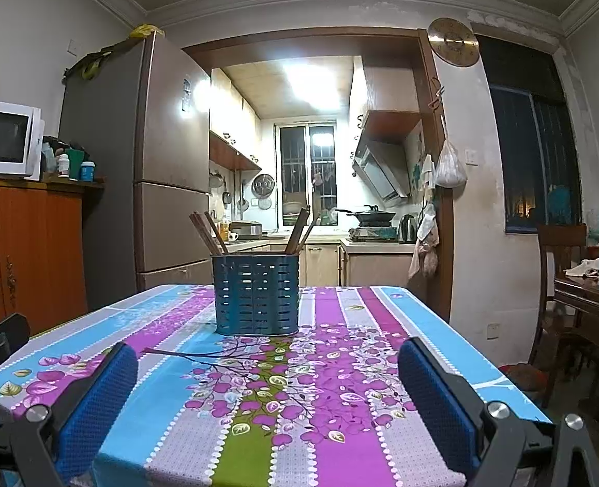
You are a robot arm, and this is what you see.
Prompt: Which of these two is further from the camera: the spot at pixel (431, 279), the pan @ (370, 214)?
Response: the pan @ (370, 214)

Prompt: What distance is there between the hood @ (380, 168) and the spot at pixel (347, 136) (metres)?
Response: approx. 1.51 meters

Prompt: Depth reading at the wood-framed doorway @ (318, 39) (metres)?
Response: approx. 1.66 meters

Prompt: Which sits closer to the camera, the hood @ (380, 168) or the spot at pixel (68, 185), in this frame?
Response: the spot at pixel (68, 185)

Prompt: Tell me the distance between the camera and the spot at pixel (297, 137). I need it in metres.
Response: approx. 3.93 meters

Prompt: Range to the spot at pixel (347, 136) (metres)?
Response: approx. 3.84 meters

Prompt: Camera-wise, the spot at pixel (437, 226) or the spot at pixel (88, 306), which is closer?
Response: the spot at pixel (88, 306)

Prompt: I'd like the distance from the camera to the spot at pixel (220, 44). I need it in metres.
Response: approx. 1.69 meters

